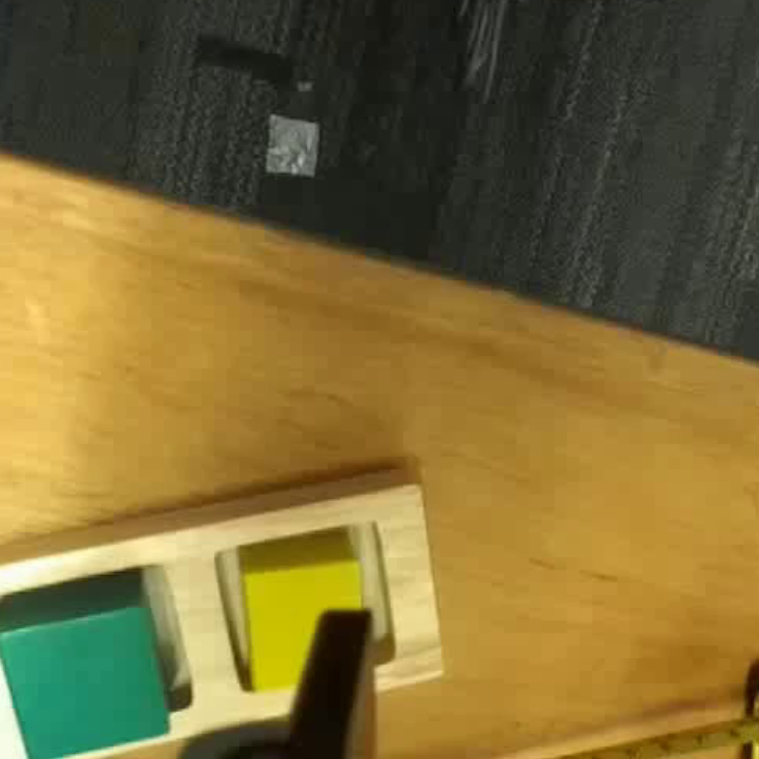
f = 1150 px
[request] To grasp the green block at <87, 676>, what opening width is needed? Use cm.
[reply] 3.4 centimetres
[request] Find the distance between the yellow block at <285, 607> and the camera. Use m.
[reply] 0.269 metres
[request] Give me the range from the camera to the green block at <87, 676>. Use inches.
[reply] 10.1 inches
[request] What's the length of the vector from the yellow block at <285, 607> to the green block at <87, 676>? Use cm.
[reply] 4.6 centimetres
